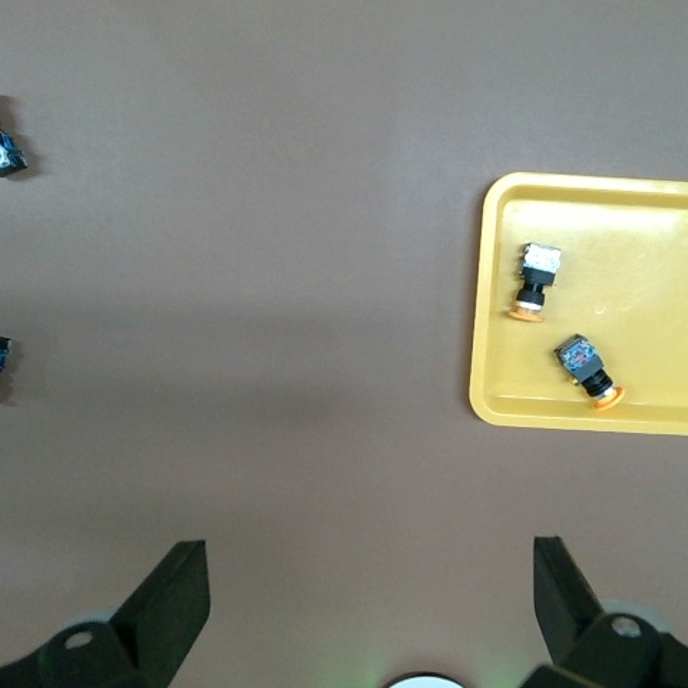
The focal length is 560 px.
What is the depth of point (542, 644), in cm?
68.3
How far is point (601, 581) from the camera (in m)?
0.666
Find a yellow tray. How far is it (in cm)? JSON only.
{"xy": [680, 273], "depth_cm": 59.6}
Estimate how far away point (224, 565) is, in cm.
66.6
